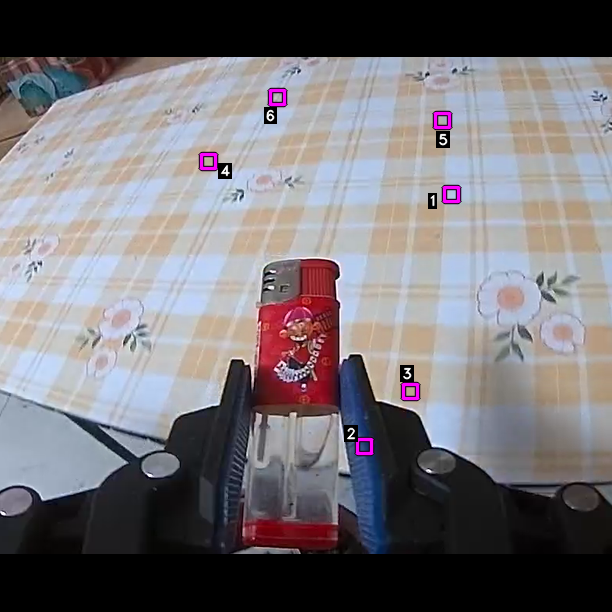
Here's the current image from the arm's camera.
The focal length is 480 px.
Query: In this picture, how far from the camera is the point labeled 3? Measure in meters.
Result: about 0.247 metres
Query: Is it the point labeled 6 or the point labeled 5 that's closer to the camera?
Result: the point labeled 5
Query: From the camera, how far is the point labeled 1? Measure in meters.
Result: about 0.326 metres
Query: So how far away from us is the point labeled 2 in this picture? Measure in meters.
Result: about 0.089 metres
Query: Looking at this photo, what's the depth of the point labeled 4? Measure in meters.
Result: about 0.443 metres
